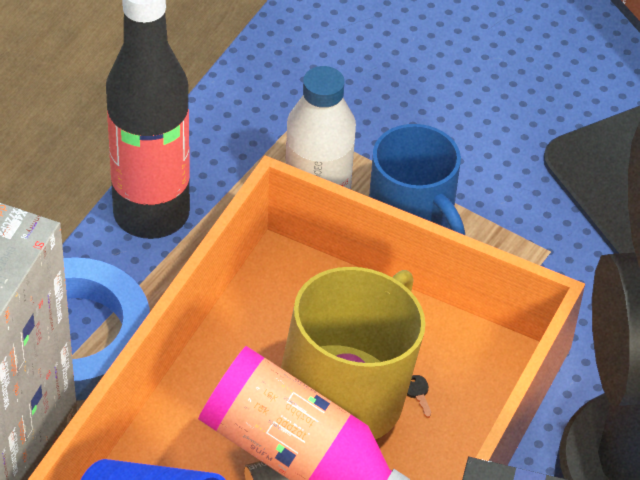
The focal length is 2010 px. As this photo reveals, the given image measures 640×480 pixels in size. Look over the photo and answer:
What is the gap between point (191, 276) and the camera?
1.431 metres

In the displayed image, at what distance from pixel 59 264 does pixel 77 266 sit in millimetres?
198

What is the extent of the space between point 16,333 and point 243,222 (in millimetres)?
277

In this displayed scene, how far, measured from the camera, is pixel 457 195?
1.590 metres

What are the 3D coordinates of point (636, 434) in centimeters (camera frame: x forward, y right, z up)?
(132.1, 20.8, -12.8)

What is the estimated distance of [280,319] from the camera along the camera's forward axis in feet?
4.912

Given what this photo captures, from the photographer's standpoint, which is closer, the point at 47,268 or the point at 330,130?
the point at 47,268

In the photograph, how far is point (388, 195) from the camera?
149.7 cm

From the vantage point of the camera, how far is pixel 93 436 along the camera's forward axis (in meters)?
1.369

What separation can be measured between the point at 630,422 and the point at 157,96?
16.08 inches

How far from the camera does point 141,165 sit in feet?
4.871

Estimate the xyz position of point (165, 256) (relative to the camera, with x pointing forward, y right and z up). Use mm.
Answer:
(1537, -118, -13)

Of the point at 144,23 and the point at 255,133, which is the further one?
the point at 255,133

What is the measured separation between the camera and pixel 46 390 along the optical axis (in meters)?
1.352

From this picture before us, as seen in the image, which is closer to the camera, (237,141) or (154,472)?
(154,472)

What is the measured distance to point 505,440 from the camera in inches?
53.95

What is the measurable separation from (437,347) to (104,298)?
0.251m

